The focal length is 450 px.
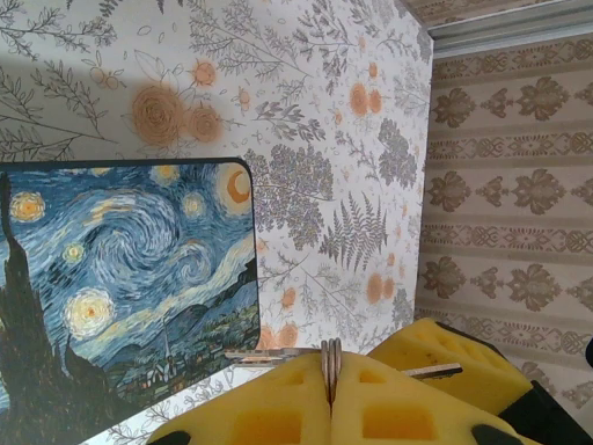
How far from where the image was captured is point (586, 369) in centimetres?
59.1

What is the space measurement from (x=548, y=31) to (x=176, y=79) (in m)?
0.591

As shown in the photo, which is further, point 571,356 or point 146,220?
point 571,356

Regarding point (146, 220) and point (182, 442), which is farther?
point (146, 220)

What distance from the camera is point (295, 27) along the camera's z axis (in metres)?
0.438

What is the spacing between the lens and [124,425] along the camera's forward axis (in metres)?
0.312

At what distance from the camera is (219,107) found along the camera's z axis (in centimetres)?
36.6

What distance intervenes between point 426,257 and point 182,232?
0.570 meters

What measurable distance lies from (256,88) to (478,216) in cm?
45.5

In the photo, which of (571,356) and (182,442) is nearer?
(182,442)

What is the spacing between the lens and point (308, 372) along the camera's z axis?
0.083 meters

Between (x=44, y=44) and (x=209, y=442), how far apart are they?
0.273 metres

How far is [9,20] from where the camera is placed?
247 mm

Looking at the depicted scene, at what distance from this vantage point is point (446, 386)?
0.143 metres

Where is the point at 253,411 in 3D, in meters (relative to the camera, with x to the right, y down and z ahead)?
(-0.007, 0.030, 0.072)

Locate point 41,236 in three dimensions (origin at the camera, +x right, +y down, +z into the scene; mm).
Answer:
(-107, 6, 194)

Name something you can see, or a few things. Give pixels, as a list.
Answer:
- key [277, 358]

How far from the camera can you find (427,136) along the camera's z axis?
2.510ft
